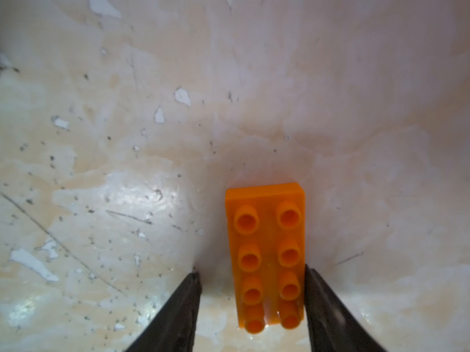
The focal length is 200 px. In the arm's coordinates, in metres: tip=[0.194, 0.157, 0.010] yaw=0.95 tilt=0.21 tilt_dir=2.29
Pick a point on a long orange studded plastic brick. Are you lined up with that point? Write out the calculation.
Long orange studded plastic brick: pixel (264, 213)
Spot straight below the gripper: (251, 281)
Gap right in the image ≈ 0.004 m
Gap up in the image ≈ 0.037 m
Image right, in the arm's axes = (cos(yaw), sin(yaw)) = (cos(0.95), sin(0.95)) = (0.582, 0.813)
Image up, in the arm's axes = (-sin(yaw), cos(yaw)) = (-0.813, 0.582)
Move = gap right × image right + gap up × image up = 0.004 × (0.582, 0.813) + 0.037 × (-0.813, 0.582) = (-0.028, 0.025) m
New position = tip + move = (0.194, 0.157) + (-0.028, 0.025) = (0.166, 0.182) m
Distance to move = √((-0.028)² + 0.025²) = 0.038 m
Lined up (within 0.02 m)? 0.038 ≥ 0.02, so no
